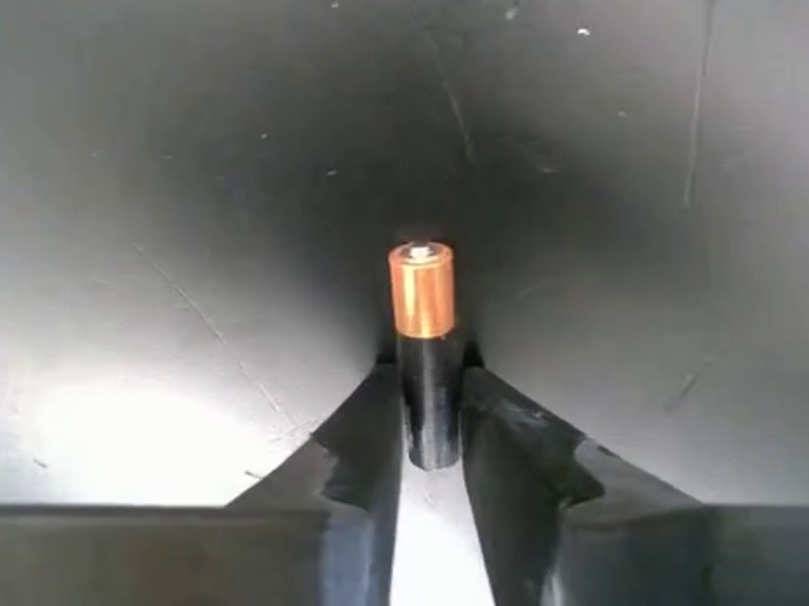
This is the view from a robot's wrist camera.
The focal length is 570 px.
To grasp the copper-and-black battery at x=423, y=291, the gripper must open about 1.1 centimeters.
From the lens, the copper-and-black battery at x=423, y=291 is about 9.3 centimeters away.
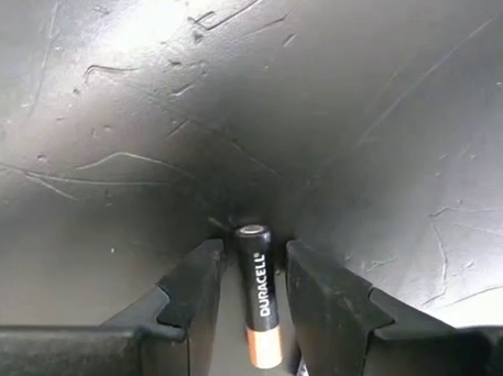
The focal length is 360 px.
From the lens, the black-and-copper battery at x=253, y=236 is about 10.4 centimeters away.
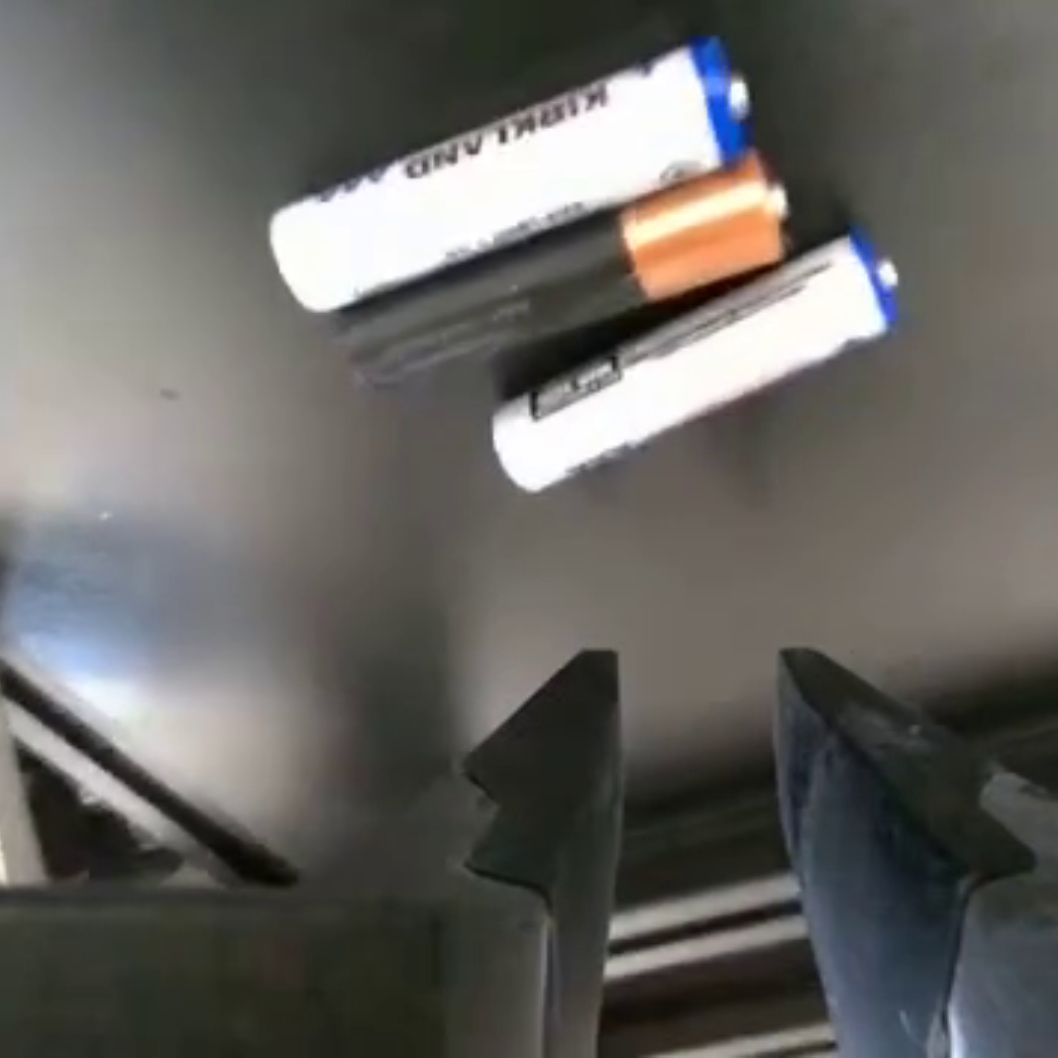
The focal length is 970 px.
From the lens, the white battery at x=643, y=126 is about 7.7 centimeters away.
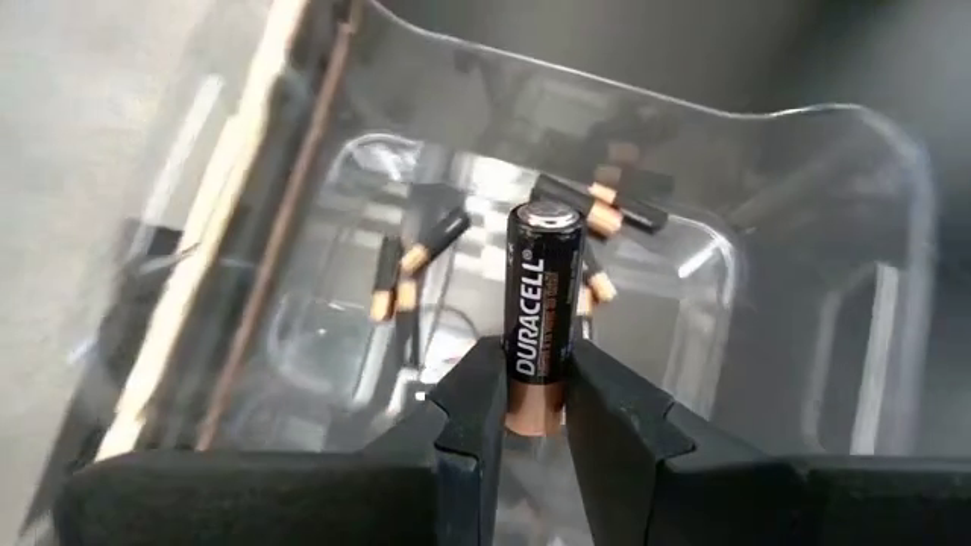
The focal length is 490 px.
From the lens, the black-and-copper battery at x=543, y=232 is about 8.3 centimeters away.
